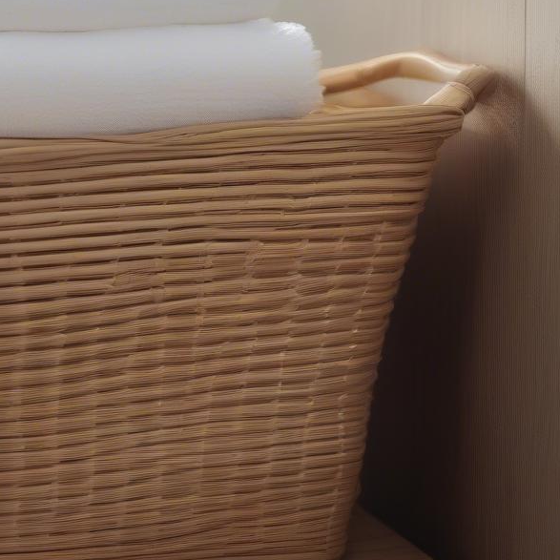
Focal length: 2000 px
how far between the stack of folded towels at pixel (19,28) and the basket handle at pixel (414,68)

26 cm

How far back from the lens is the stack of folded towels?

102 cm

